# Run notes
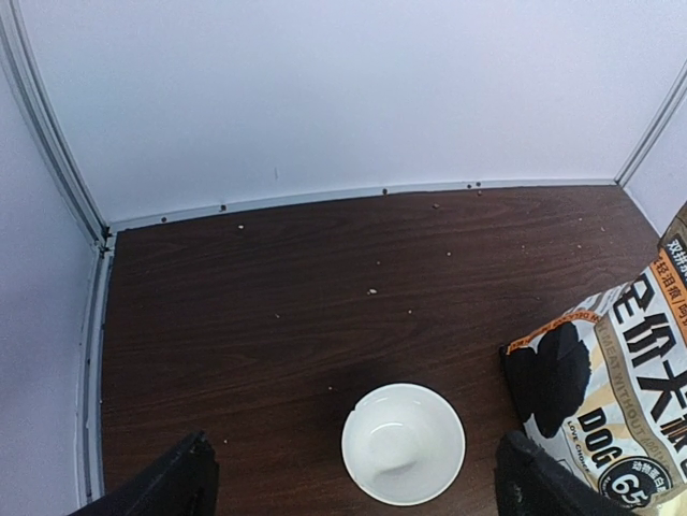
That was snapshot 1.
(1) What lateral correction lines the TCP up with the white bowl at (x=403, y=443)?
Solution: 2.0 in to the right
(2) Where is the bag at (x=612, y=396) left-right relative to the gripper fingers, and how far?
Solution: 8.1 in to the right
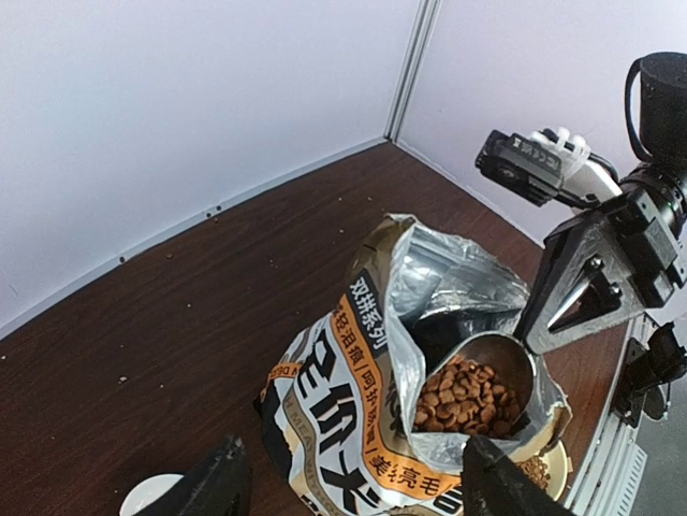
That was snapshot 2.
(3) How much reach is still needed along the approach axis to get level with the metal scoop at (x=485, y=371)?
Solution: ~3.8 in
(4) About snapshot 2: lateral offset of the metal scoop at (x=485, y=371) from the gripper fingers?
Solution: 3.0 in to the right
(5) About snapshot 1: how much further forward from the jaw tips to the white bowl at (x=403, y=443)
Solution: ~7.0 in
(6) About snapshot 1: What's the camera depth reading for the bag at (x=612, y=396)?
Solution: ~8.8 in
